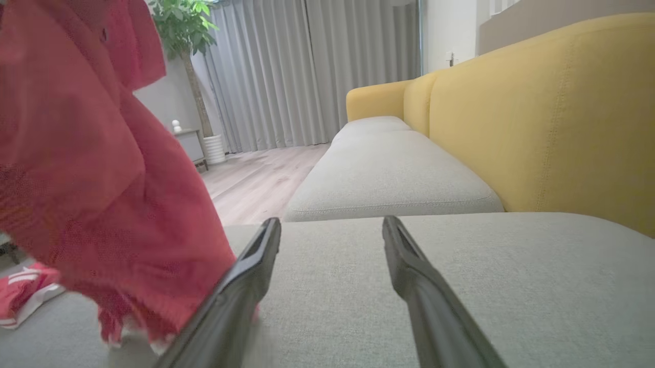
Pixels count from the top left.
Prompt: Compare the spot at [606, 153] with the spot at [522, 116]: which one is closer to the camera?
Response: I'd say the spot at [606, 153].

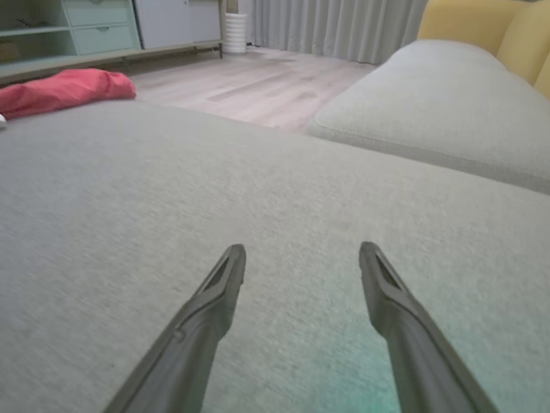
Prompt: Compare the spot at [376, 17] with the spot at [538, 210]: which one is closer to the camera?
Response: I'd say the spot at [538, 210].

